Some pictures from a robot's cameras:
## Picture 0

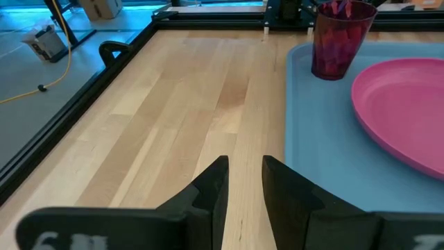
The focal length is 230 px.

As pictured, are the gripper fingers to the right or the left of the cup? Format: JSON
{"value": "left"}
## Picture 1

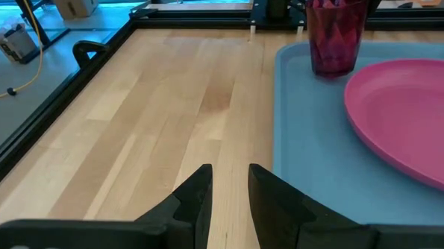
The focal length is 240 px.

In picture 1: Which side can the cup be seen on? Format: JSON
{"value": "right"}
